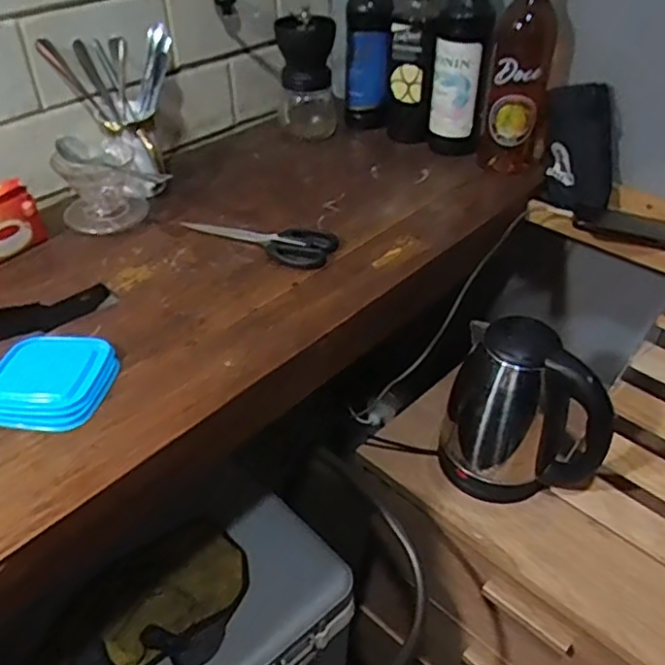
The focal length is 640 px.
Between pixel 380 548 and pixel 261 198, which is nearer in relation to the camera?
pixel 261 198

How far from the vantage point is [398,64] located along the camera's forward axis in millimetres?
911

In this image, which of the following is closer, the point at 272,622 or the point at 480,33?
the point at 272,622

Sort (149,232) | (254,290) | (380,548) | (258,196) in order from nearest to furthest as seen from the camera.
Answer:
(254,290) → (149,232) → (258,196) → (380,548)

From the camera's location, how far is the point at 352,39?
0.95 metres

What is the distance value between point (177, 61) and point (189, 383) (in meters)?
0.52

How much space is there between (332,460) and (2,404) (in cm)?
43.3

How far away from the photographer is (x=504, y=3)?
0.79 metres

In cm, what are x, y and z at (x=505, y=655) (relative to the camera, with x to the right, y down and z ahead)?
(24.5, 45.8, 89.0)

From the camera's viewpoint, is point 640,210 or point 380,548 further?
point 380,548

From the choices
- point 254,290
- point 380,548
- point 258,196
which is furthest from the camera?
point 380,548

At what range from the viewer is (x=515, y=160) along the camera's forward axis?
0.88 meters

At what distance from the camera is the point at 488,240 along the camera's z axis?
0.82 m

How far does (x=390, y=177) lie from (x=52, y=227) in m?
0.43

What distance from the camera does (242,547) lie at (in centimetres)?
74.3

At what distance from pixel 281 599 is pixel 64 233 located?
0.49 meters

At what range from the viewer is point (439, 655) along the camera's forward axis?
3.353ft

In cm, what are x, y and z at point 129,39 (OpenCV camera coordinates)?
(-25.5, -36.8, 81.7)

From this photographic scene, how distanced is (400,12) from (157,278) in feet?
1.67

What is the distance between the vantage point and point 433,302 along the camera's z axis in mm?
909

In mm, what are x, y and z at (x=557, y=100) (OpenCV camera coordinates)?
(284, -293, 815)

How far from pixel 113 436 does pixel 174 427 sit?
4.9cm

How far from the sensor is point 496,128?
0.85 meters
